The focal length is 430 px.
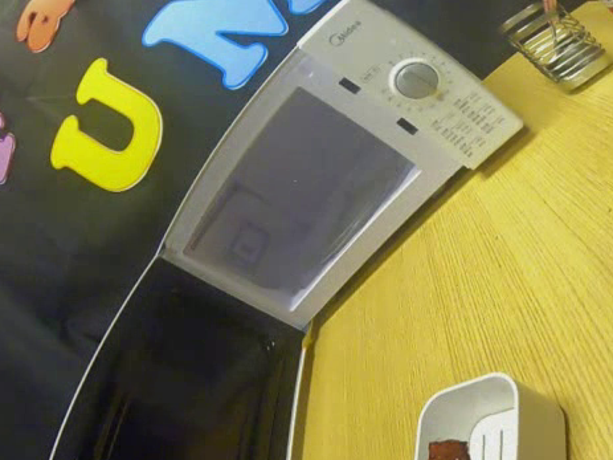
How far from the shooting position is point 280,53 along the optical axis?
2.563ft

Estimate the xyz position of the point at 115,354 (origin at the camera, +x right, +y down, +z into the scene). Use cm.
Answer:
(-21.0, 13.0, 41.2)

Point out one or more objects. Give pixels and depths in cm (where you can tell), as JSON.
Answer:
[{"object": "round knob", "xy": [415, 78], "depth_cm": 34.9}, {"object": "white microwave", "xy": [332, 175], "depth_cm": 43.6}, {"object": "wire holder", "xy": [558, 43]}, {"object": "white tray", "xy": [505, 440]}]

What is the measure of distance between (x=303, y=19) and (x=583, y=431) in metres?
0.836

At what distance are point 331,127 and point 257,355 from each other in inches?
11.46

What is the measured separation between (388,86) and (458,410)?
0.301 meters

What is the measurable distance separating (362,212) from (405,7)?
49.9 cm

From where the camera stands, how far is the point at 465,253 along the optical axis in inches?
13.23

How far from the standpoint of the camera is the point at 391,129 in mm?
391

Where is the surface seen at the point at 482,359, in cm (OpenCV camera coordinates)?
(10.9, 9.2, 24.2)

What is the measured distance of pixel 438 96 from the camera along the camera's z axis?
14.07 inches

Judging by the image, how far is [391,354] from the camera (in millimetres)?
344

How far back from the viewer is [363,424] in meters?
0.315

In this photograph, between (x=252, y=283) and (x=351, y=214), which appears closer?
(x=351, y=214)

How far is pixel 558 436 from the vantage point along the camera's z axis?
14.5 centimetres

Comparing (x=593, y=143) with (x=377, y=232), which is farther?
(x=377, y=232)

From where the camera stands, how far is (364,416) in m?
0.320

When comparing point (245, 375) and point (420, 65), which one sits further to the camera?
point (245, 375)
